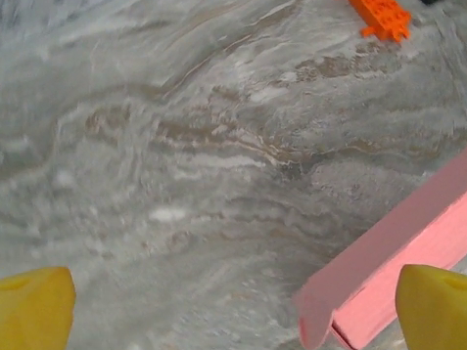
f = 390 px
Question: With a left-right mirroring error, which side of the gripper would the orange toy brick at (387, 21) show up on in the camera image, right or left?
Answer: left

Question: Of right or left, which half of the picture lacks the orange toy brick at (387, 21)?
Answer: left

